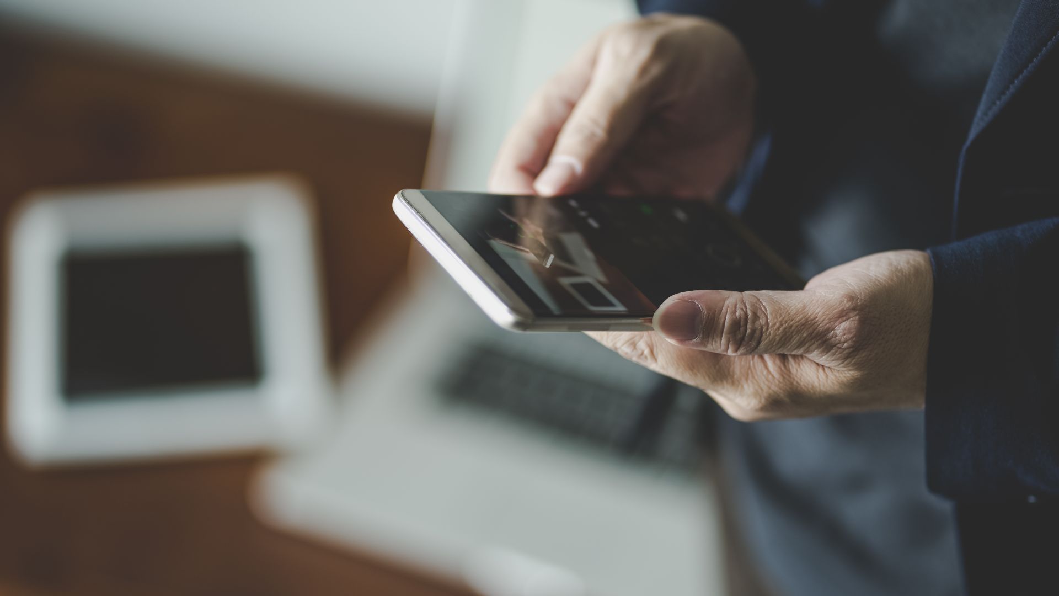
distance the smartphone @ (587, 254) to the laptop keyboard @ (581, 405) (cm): 28.9
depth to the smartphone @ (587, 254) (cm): 36.0
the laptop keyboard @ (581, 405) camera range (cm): 63.8
